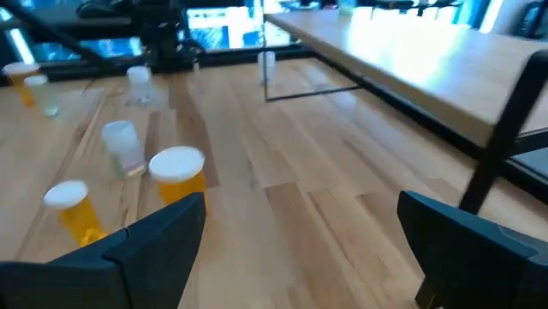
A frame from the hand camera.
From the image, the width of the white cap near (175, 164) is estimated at 0.046 m.
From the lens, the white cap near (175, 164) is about 0.239 m away.
